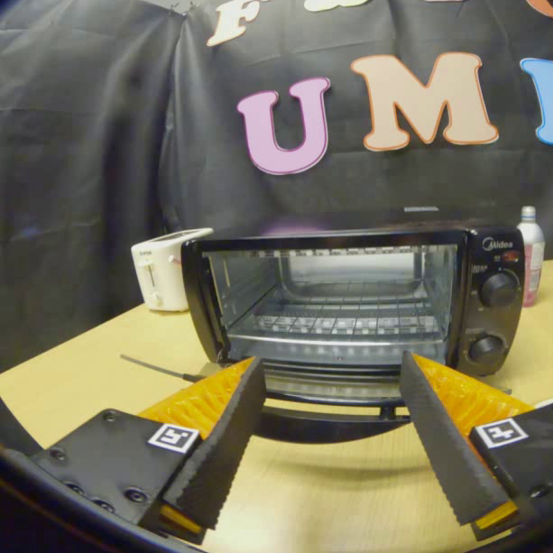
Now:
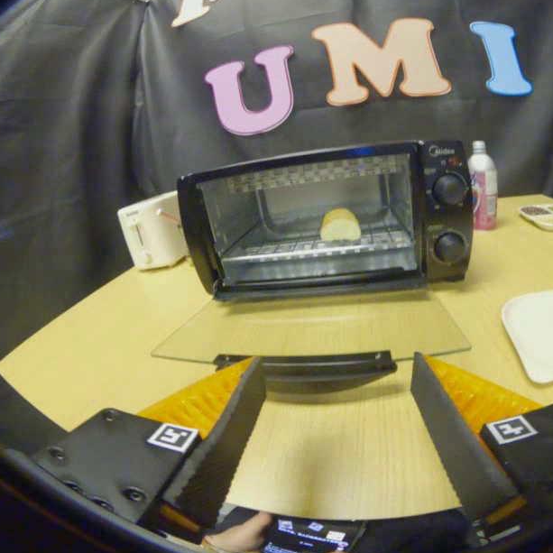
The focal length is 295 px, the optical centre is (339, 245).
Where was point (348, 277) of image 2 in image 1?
[368, 369]
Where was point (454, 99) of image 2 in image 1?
[501, 149]
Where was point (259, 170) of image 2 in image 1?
[279, 245]
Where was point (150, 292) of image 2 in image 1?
[158, 334]
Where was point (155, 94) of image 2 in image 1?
[186, 118]
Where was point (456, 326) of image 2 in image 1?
hidden
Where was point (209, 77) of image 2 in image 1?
[242, 106]
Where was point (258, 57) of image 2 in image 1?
[293, 88]
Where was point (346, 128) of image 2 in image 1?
[383, 177]
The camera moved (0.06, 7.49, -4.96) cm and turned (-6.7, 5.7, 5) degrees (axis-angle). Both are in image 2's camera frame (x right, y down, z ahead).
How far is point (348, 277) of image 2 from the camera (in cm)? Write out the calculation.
Match in image 1: (368, 369)
Lens distortion: too large to triangulate
Depth by eye ≈ 35.8 cm
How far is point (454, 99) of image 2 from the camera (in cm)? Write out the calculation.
Match in image 1: (501, 149)
Lens distortion: too large to triangulate
Depth by eye ≈ 66.3 cm
